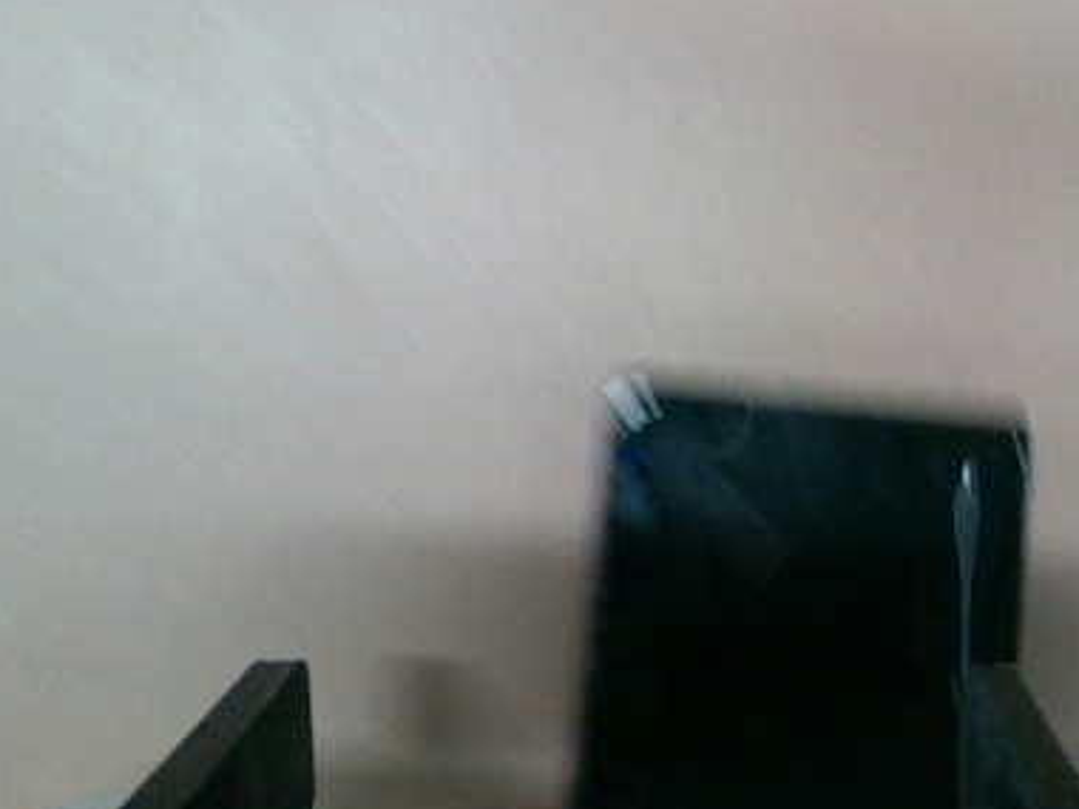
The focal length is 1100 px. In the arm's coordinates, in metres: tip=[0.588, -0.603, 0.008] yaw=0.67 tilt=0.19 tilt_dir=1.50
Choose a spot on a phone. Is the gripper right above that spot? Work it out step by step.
Phone: at (799, 688)
Where the gripper would land: (638, 689)
Gap right in the picture: about 0.022 m
Gap up in the picture: about 0.003 m
Picture right, in the arm's axes = (cos(yaw), sin(yaw)) = (cos(0.67), sin(0.67)) = (0.784, 0.621)
Picture up, in the arm's axes = (-sin(yaw), cos(yaw)) = (-0.621, 0.784)
Move = gap right * picture right + gap up * picture up = 0.022 * (0.784, 0.621) + 0.003 * (-0.621, 0.784) = (0.015, 0.016) m
Goal = tip + move = (0.588, -0.603) + (0.015, 0.016) = (0.603, -0.587) m
Distance to move = sqrt(0.015^2 + 0.016^2) = 0.022 m
Lined up (within 0.02 m)? 0.022 >= 0.02, so no
